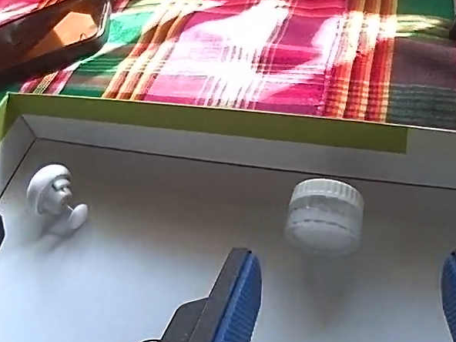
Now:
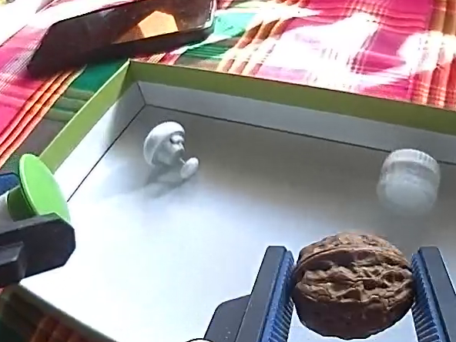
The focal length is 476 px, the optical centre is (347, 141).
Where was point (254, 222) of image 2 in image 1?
[151, 276]
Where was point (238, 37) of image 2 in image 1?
[133, 43]
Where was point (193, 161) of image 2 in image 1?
[82, 208]
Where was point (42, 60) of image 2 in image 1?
out of view
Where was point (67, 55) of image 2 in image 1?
out of view
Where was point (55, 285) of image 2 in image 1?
out of view
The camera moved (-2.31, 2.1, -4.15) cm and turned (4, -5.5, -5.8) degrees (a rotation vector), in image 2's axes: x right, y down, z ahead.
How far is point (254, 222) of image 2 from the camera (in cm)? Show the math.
Match in image 1: (151, 276)
Lens distortion: too large to triangulate
Estimated depth ≈ 21.6 cm
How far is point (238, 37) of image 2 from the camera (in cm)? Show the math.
Match in image 1: (133, 43)
Lens distortion: too large to triangulate
Estimated depth ≈ 33.0 cm
